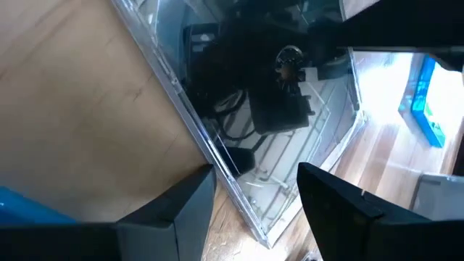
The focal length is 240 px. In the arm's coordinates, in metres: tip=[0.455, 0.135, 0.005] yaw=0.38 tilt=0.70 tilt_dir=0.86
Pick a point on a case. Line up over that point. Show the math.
Case: at (217, 156)
Going straight down, the gripper lands at: (245, 168)
Gap right in the picture ~ -0.017 m
Gap up in the picture ~ 0.008 m
Picture right, in the arm's axes = (cos(yaw), sin(yaw)) = (cos(0.38), sin(0.38)) = (0.929, 0.371)
Picture up, in the arm's axes = (-sin(yaw), cos(yaw)) = (-0.371, 0.929)
Move = gap right * picture right + gap up * picture up = -0.017 * (0.929, 0.371) + 0.008 * (-0.371, 0.929) = (-0.019, 0.001) m
New position = tip + move = (0.455, 0.135) + (-0.019, 0.001) = (0.436, 0.136) m
Distance to move = sqrt((-0.019)**2 + 0.001**2) = 0.019 m
Lined up already (within 0.02 m)? 0.019 < 0.02, so yes
